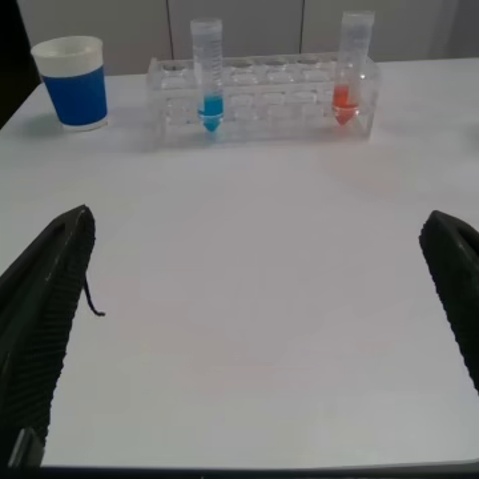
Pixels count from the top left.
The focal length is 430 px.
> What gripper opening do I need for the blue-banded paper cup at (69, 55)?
2.5 in.
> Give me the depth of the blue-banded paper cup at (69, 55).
17.5 in.
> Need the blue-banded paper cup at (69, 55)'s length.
4.0 in.
